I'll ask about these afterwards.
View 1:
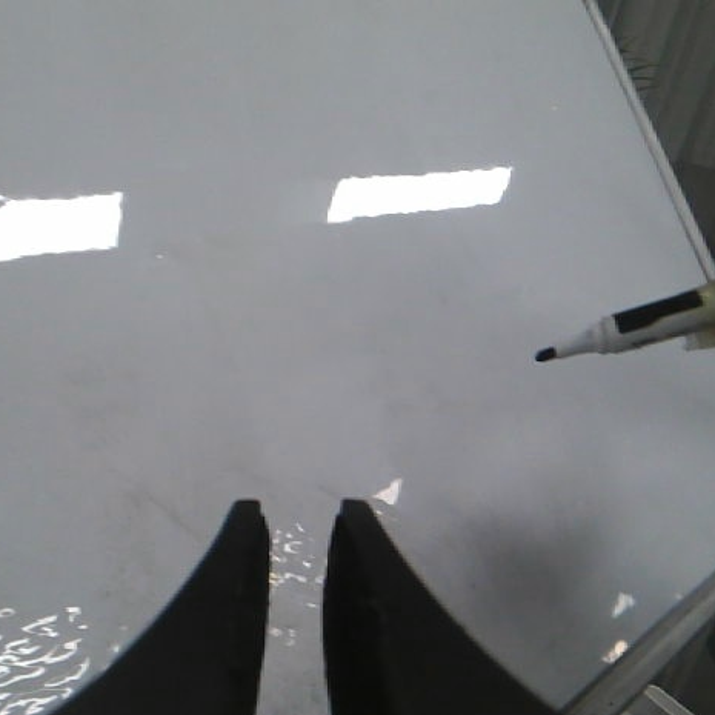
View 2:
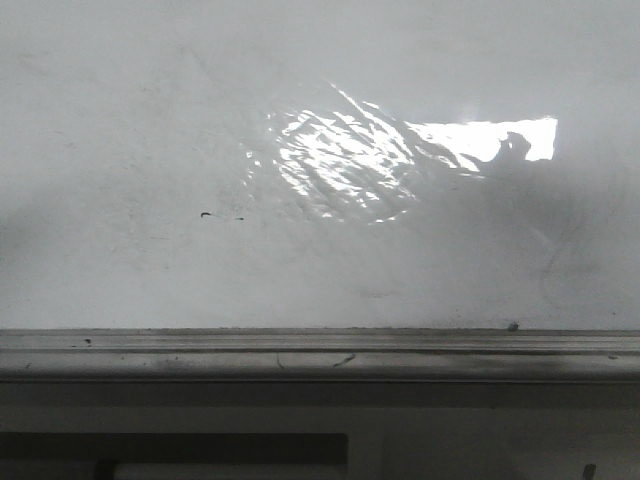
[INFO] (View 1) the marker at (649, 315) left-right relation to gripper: right
